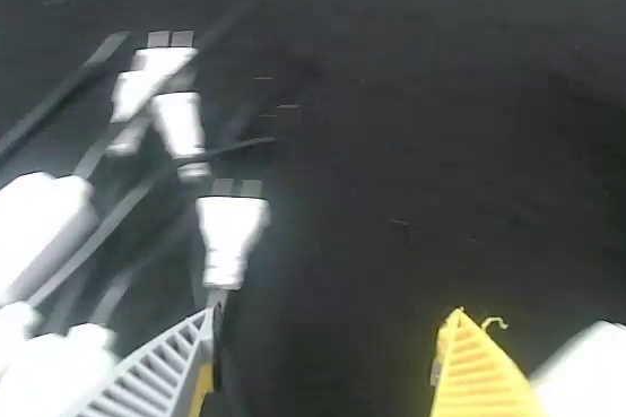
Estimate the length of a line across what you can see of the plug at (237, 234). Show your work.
Real size ≈ 2.4 cm
Opposite edges: (202, 234), (260, 234)
Size in pixels = 260 − 202 = 58 px
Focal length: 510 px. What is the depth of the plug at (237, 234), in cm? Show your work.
Depth = focal length × real size ÷ size in pixels = 510 × 2.4 ÷ 58 = 21.1 cm
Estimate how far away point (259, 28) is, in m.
0.30
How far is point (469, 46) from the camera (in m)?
0.30
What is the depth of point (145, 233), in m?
0.22
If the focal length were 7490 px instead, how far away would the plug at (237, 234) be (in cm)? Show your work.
Depth = focal length × real size ÷ size in pixels = 7490 × 2.4 ÷ 58 = 309.9 cm
